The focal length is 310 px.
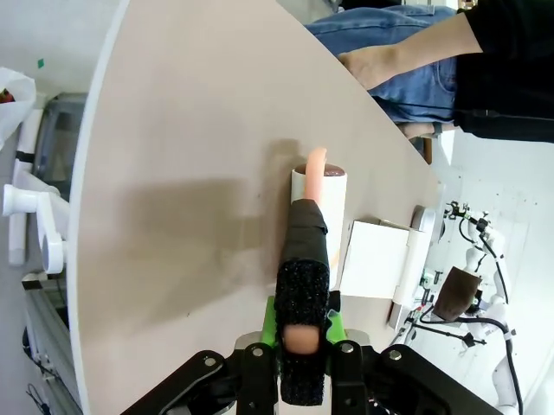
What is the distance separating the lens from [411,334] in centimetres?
265.5

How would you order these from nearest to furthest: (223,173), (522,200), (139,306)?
(139,306), (223,173), (522,200)

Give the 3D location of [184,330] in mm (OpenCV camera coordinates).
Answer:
(-61, 79, 194)

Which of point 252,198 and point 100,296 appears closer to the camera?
point 100,296

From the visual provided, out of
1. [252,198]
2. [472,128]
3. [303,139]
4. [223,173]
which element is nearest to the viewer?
[223,173]

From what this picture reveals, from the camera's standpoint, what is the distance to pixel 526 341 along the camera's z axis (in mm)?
2771

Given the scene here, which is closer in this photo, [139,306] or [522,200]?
[139,306]

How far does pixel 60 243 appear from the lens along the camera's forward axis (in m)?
0.24

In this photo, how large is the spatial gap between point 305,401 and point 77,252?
0.398ft

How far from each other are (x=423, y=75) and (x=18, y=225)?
1043 millimetres

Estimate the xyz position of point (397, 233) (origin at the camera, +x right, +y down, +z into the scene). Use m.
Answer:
(0.166, 0.030, 0.409)

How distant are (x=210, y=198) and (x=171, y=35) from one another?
9.9 centimetres

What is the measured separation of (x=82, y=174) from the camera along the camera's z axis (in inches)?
4.82

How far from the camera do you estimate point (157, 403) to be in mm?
72

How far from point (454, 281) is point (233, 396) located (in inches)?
37.99

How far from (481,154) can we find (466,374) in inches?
111.66

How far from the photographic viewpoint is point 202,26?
153 mm

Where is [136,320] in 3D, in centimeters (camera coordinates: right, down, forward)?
(-8.0, 6.2, 16.1)

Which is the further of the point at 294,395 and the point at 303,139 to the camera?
the point at 303,139

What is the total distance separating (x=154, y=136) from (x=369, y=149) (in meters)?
0.31

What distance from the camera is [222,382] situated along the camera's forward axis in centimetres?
8.9

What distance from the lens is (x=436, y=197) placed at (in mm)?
1141

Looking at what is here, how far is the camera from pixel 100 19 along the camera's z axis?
72.0 cm
